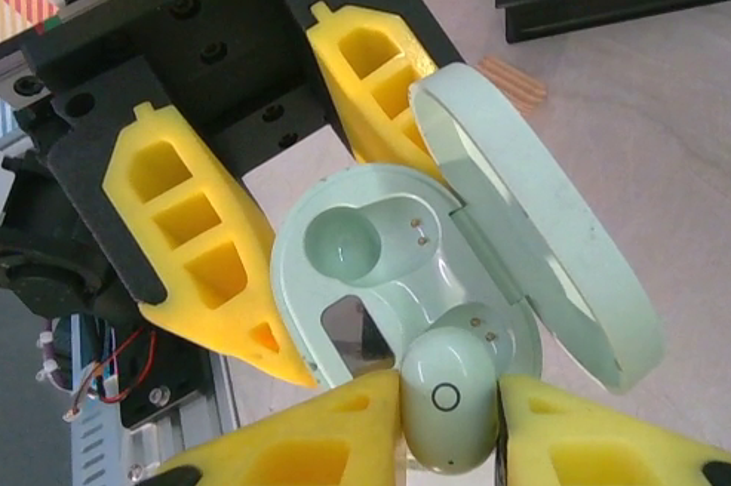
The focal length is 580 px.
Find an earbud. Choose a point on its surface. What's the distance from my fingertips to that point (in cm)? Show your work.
Where the fingertips would meet: at (450, 405), depth ≈ 9.3 cm
Earbud: at (450, 375), depth ≈ 8.3 cm
Forward = object depth - fingertip depth = 8.3 - 9.3 = -1.0 cm
Right of the fingertips ≈ 0.0 cm
Down from the fingertips ≈ -0.8 cm
Distance = √(forward² + right² + down²) = √((-1.0)² + 0.0² + (-0.8)²) = 1.3 cm
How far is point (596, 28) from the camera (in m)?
0.463
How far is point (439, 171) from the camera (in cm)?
11.8
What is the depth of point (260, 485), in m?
0.066
